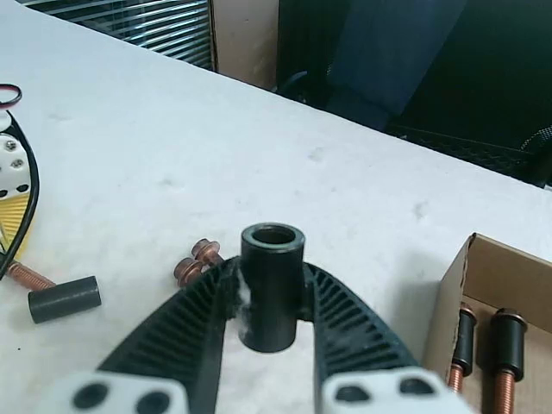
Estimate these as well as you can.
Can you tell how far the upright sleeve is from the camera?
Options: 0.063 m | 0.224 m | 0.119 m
0.119 m
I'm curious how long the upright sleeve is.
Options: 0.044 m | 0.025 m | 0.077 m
0.044 m
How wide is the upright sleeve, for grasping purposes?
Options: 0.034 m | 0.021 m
0.021 m
